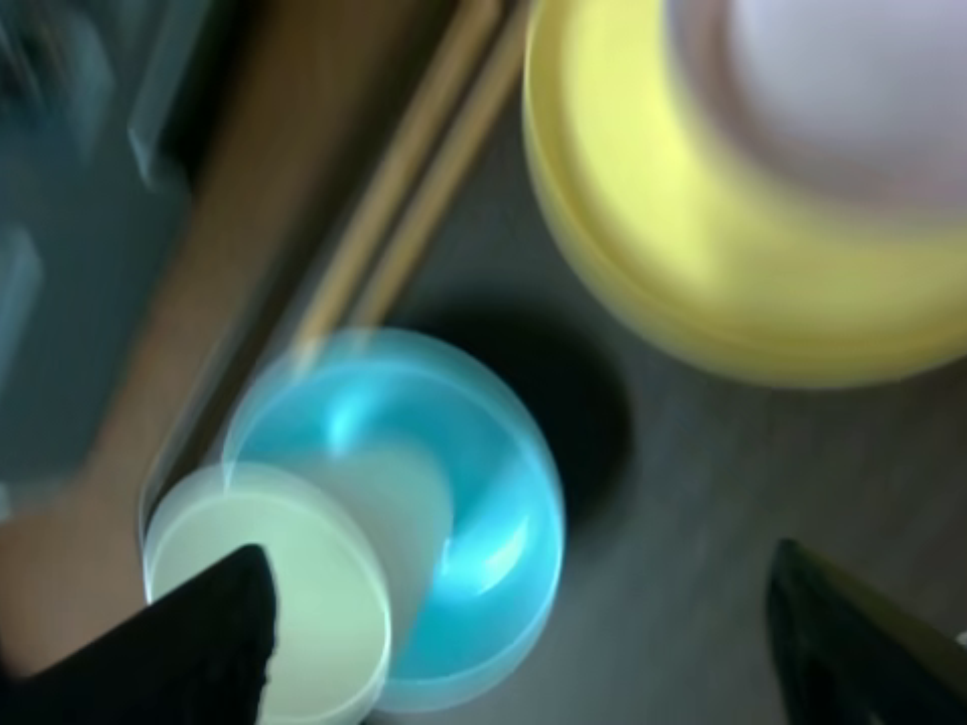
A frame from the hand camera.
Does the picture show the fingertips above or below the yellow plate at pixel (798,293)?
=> Below
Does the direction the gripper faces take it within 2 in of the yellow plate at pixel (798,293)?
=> No
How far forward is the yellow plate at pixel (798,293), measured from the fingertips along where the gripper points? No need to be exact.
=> Approx. 14 cm
